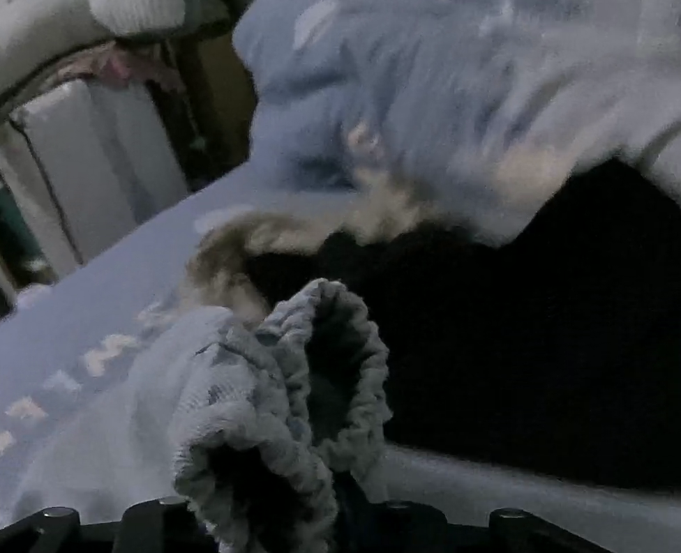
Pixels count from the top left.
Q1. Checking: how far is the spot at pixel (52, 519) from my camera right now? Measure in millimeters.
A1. Close to 78 millimeters.

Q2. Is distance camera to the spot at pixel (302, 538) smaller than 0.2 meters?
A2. Yes.

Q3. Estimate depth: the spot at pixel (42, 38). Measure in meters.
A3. I'd say 0.930 meters.

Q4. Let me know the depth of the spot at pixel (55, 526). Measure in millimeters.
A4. Estimated at 75 millimeters.

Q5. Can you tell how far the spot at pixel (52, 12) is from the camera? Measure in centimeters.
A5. Approximately 90.9 centimeters.

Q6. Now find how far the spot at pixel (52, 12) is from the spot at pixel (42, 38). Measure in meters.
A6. Approximately 0.062 meters.

